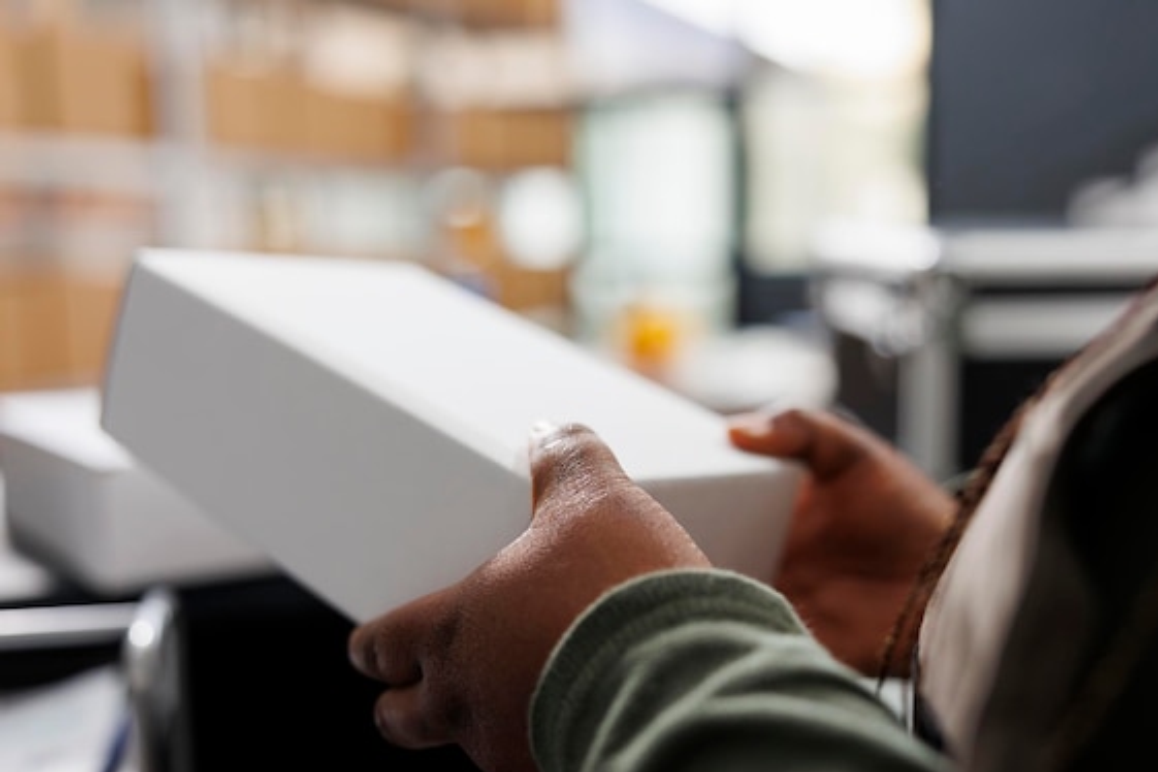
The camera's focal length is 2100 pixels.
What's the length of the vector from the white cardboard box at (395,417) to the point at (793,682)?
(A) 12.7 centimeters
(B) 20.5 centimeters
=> B
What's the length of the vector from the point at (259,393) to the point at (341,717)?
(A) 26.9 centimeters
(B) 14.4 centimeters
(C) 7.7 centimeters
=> A
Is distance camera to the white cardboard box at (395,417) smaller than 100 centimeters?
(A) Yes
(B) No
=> A
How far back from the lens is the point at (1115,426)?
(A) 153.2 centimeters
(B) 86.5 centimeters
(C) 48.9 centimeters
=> C
